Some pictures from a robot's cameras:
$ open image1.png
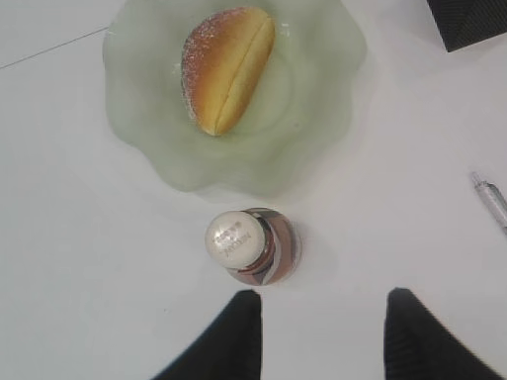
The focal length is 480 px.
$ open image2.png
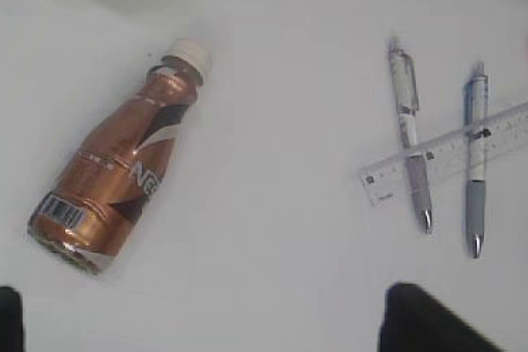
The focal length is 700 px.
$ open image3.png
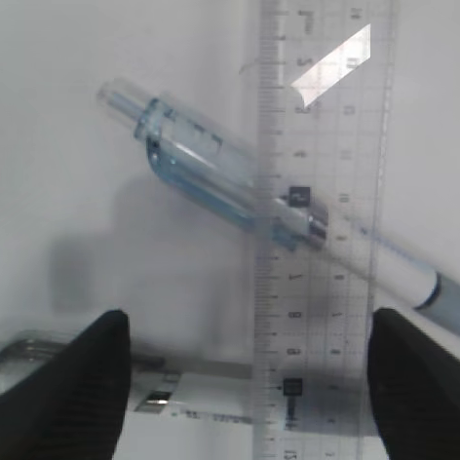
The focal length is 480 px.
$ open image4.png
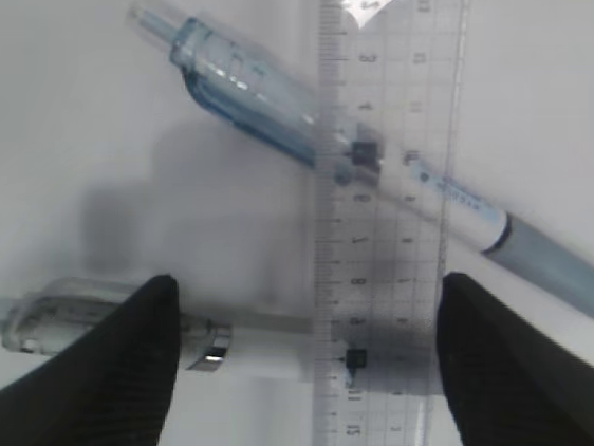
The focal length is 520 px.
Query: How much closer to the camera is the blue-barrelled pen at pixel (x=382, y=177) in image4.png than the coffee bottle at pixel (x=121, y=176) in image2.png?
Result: 30.6 cm
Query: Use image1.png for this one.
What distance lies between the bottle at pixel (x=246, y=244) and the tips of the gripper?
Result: 15.3 cm
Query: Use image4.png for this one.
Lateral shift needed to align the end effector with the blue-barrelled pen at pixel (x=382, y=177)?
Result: right by 1.6 cm
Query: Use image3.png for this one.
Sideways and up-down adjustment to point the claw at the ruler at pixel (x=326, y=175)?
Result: right by 1.8 cm, up by 4.3 cm
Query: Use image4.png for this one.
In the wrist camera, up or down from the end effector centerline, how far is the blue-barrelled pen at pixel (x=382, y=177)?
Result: up by 3.2 cm
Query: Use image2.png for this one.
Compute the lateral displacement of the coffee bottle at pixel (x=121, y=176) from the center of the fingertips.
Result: left by 4.6 cm
